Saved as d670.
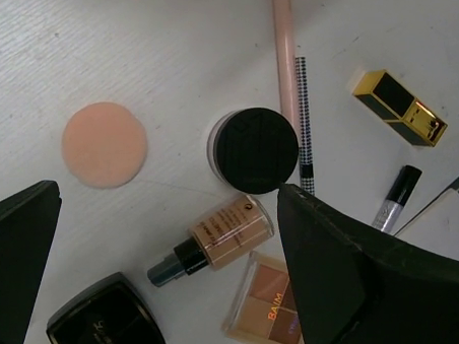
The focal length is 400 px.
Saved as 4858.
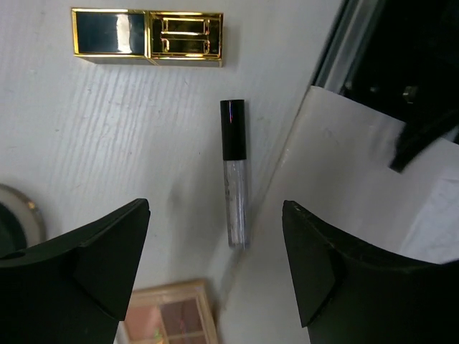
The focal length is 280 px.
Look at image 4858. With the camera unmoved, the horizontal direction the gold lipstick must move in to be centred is right.
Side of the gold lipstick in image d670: right.
